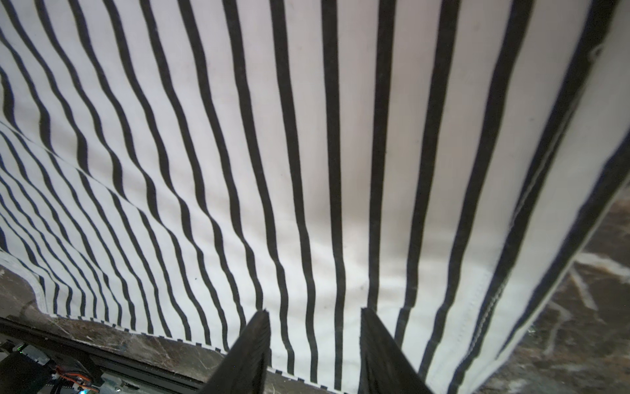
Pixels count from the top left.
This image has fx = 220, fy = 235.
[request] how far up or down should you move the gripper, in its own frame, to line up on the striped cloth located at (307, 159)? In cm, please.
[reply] up: 6
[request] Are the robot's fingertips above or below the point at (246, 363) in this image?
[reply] above
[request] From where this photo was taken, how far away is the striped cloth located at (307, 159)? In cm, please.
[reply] 10
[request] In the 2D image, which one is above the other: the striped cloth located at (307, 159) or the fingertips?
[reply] the striped cloth located at (307, 159)
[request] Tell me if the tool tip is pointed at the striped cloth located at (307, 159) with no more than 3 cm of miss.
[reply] no
